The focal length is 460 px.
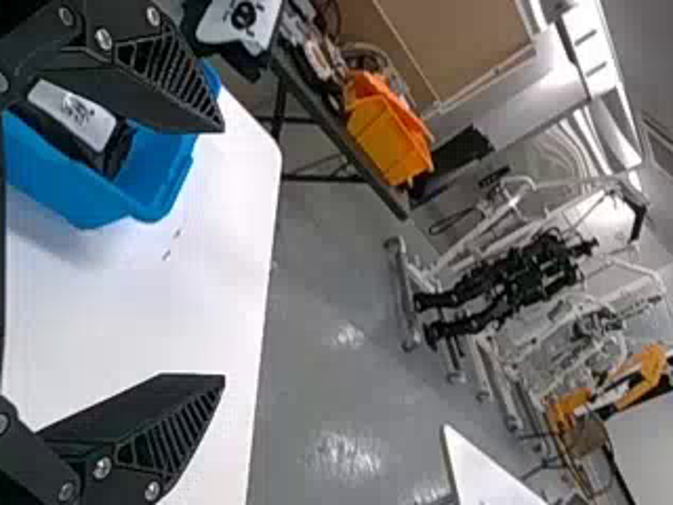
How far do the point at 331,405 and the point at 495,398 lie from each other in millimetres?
2588

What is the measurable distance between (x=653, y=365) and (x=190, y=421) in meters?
6.319

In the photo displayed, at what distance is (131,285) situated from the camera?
0.436 metres

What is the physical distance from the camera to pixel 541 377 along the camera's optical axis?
500.4 centimetres

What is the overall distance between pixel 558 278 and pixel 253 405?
300.9 centimetres

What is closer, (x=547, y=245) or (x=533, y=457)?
(x=547, y=245)

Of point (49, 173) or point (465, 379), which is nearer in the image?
point (49, 173)

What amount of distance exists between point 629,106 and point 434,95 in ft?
8.560

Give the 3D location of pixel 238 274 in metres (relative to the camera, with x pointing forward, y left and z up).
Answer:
(0.574, 0.117, -0.027)

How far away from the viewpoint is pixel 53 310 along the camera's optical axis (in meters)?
0.367

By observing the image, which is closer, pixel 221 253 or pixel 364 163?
pixel 221 253

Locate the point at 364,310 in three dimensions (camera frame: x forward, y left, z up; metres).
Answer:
(2.798, -0.182, -0.354)

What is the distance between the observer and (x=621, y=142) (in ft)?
16.210

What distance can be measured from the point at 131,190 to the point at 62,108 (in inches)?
3.49

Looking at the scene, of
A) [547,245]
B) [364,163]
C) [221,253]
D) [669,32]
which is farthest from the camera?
[669,32]

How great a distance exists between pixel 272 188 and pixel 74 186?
41.4cm

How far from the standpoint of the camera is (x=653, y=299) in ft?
11.416

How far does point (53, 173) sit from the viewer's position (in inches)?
14.38

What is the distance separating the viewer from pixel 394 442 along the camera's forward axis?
228.4 centimetres

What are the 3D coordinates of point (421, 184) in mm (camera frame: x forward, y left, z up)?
(5023, -960, 764)

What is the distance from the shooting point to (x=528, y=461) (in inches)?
155.87

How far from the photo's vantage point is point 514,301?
3119mm

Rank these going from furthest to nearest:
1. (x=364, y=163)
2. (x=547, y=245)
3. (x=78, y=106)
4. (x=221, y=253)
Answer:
1. (x=547, y=245)
2. (x=364, y=163)
3. (x=221, y=253)
4. (x=78, y=106)
